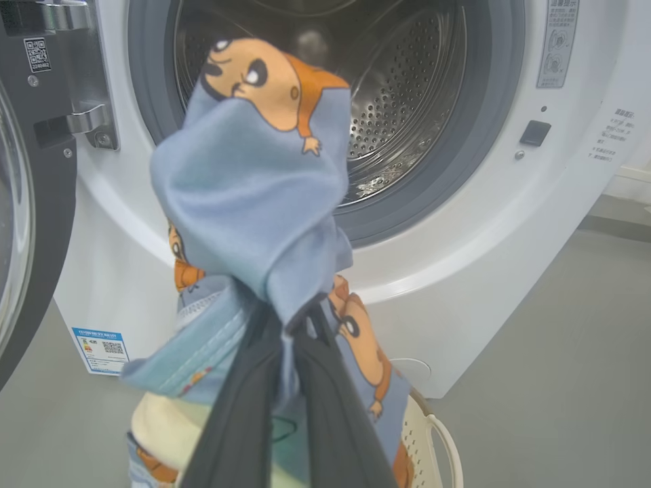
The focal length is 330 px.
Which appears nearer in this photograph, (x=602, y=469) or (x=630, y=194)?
(x=602, y=469)

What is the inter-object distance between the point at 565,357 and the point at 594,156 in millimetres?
561

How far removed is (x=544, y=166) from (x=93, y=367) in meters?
0.616

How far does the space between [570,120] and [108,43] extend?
39.6 cm

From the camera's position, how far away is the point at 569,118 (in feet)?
0.994

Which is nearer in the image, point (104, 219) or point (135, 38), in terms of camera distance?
point (135, 38)

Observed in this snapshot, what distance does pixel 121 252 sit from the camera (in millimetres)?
327

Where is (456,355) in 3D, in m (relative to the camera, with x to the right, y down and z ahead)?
(0.186, 0.159, 0.484)

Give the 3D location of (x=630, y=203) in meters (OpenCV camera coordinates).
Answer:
(1.175, -0.156, 1.314)

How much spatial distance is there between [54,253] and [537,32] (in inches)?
16.65

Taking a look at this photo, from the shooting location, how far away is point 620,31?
0.253 m

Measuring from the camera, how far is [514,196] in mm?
348

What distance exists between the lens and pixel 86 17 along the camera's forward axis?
0.213 m

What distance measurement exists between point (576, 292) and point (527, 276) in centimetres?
66.8

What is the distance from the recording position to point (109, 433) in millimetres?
424

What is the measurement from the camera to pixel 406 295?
400 mm

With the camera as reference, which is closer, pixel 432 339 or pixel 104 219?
pixel 104 219

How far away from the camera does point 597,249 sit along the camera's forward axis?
3.722 feet

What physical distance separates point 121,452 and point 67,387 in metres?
0.137

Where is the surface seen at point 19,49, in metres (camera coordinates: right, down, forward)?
(-0.182, -0.116, 0.170)

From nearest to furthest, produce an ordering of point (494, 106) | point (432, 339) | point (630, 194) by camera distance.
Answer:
point (494, 106)
point (432, 339)
point (630, 194)

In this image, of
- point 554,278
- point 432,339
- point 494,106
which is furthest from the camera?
point 554,278

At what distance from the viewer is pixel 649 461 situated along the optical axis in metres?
0.550
